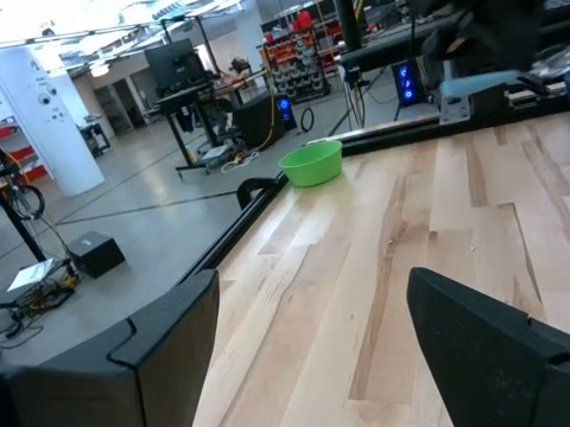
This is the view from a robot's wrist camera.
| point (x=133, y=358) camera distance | 0.06 m |
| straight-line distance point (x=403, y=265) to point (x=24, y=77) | 5.38 m |
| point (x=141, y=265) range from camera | 2.96 m |
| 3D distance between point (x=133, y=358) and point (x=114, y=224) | 4.35 m |
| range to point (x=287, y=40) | 4.76 m |
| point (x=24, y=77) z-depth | 4.42 m |
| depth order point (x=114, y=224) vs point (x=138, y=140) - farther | point (x=138, y=140) |
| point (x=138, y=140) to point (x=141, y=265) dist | 3.36 m |
